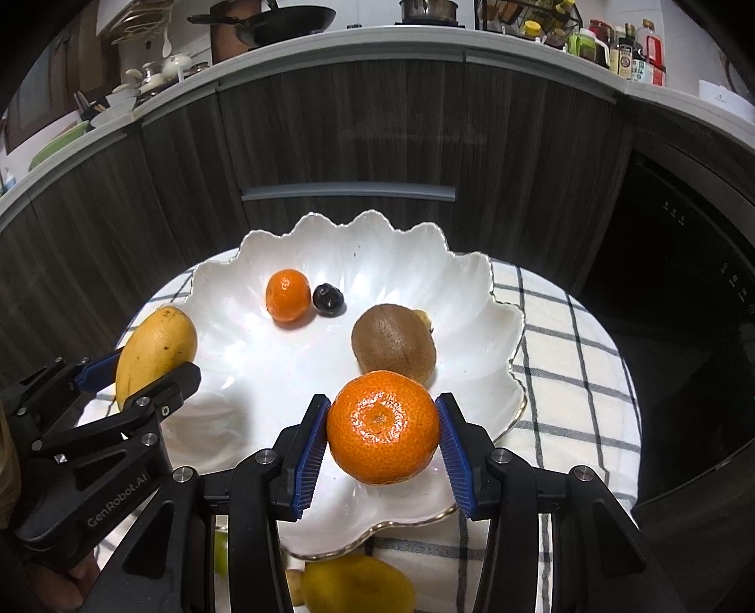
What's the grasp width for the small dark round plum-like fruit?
Roughly 1.1 inches

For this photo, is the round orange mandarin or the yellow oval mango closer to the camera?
The round orange mandarin

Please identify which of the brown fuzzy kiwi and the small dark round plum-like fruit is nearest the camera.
The brown fuzzy kiwi

